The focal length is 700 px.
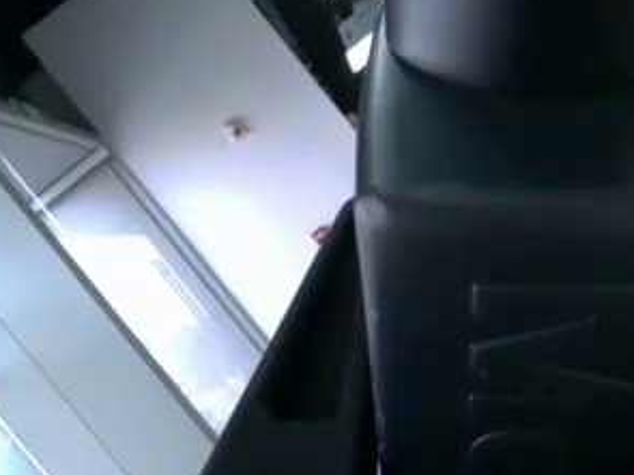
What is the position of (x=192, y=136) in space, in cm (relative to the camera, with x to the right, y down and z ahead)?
(-55.0, -46.6, 339.4)

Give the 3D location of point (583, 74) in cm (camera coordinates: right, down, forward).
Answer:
(2.5, -1.5, 6.2)

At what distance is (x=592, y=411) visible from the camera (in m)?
0.07

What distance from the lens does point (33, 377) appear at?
234.7cm

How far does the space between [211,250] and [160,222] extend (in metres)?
0.27

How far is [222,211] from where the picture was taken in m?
3.35

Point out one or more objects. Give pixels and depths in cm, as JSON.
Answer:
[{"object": "bottle", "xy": [553, 280], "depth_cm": 5.9}]

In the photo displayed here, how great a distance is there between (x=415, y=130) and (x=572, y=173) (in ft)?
0.05

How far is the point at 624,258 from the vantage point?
5.7 cm

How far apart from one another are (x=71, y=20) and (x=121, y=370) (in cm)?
195.4

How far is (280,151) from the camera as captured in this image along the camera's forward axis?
3310mm

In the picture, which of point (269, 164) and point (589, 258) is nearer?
point (589, 258)

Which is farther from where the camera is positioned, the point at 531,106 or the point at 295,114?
the point at 295,114

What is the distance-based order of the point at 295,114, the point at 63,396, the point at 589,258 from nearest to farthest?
the point at 589,258, the point at 63,396, the point at 295,114

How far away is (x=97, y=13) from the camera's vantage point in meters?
3.51

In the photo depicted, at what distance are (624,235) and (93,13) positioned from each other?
148.17 inches

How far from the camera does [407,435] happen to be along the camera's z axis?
0.244 ft

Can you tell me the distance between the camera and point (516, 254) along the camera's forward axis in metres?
0.06
